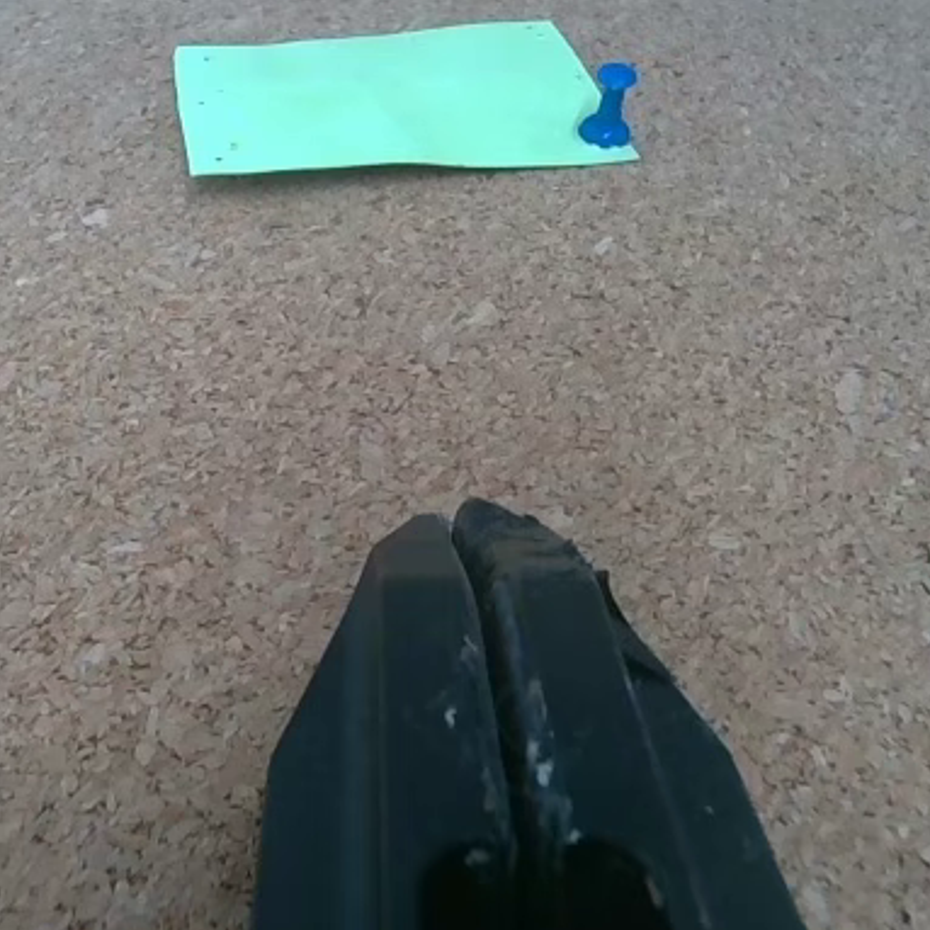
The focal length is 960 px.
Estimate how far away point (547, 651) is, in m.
0.070
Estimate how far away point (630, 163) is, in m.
0.158
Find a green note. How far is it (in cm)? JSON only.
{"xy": [394, 98], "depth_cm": 16.8}
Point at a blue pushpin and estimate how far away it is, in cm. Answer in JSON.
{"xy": [613, 103], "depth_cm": 15.7}
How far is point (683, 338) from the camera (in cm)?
13.1
